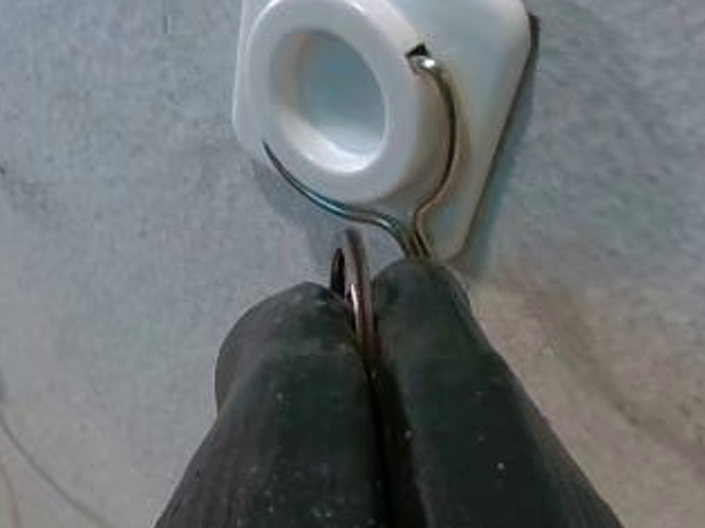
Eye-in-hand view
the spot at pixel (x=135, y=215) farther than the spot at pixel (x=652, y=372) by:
0.059 metres.
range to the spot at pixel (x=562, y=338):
0.120 metres.
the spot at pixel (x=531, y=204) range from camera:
0.112 metres.
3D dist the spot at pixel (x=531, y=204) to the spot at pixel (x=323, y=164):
0.028 metres.
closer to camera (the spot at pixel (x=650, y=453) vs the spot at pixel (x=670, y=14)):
The spot at pixel (x=670, y=14).
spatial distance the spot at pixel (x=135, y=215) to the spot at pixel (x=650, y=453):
0.104 metres.
